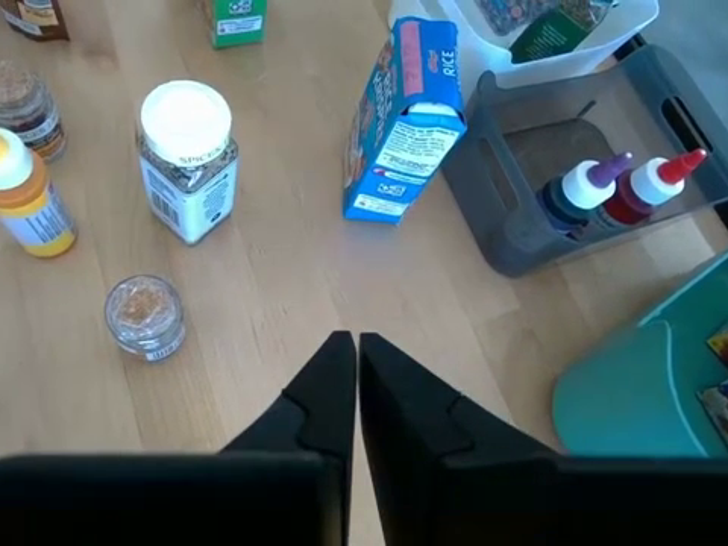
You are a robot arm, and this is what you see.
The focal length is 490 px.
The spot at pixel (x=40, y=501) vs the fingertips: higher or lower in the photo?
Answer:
lower
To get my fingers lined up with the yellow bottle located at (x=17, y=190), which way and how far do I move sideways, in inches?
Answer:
6.2 in left
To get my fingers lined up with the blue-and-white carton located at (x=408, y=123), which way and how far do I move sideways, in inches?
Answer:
1.6 in right
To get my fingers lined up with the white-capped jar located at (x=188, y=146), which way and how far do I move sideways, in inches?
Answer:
2.8 in left
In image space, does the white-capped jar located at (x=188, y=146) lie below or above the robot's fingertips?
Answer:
above
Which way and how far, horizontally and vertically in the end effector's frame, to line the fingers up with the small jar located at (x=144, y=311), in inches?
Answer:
3.9 in left / 2.2 in down
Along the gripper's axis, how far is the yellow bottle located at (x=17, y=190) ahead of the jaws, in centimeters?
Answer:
about 14.6 cm
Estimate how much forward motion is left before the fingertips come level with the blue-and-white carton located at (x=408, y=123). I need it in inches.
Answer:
about 7.0 in
